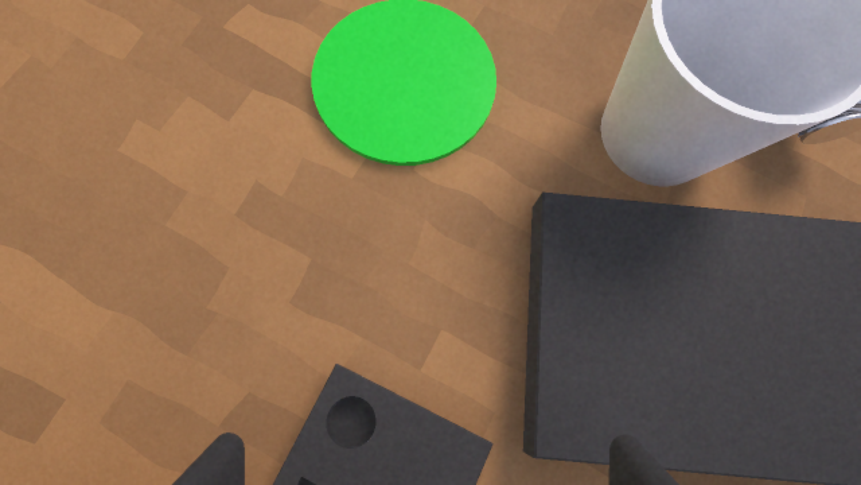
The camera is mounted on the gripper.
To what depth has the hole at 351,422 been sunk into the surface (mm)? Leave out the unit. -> 8
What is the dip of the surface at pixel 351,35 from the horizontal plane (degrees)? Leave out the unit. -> 0
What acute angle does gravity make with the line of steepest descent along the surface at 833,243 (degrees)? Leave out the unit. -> 90
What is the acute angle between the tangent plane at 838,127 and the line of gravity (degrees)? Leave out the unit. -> 0
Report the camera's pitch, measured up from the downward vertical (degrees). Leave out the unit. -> 16
